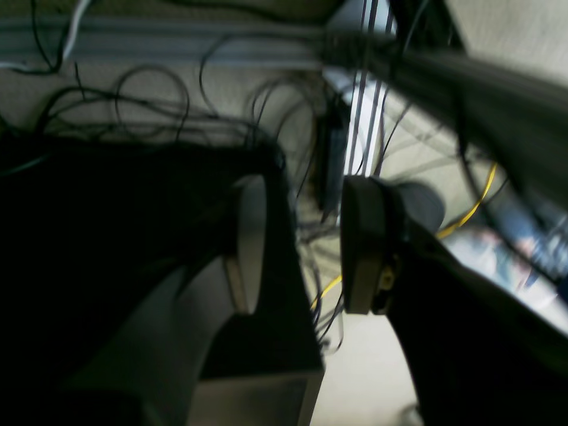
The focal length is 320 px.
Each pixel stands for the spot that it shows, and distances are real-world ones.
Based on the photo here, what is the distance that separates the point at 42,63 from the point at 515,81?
0.583 meters

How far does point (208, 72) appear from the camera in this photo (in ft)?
1.691

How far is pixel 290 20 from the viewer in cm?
46.1

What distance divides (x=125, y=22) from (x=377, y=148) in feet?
1.480

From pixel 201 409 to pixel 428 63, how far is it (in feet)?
1.236

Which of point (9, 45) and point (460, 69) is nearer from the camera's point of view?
point (460, 69)

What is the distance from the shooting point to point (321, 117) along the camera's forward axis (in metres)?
0.571

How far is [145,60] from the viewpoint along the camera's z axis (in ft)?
1.526

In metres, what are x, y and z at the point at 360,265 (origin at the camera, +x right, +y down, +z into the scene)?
(0.021, 0.015, 0.088)

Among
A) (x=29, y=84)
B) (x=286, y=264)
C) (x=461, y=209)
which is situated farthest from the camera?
(x=461, y=209)

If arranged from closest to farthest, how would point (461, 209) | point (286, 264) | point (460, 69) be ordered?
point (460, 69) → point (286, 264) → point (461, 209)

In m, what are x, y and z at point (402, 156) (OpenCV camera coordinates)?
(0.246, -0.117, 0.646)

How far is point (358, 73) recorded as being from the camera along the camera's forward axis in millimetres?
487

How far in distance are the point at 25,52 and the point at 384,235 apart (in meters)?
0.579

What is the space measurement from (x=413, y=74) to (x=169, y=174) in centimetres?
37.0

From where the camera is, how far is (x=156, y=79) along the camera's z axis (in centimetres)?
52.1

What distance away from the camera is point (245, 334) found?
0.296 meters

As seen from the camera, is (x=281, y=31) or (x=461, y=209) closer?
(x=281, y=31)

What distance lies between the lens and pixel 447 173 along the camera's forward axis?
0.675 m

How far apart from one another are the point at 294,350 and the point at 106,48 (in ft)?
1.504

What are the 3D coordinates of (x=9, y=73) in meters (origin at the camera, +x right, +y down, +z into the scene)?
(-0.405, -0.208, 0.508)

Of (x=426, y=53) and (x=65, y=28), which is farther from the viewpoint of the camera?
(x=65, y=28)

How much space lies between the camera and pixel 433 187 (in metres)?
0.691
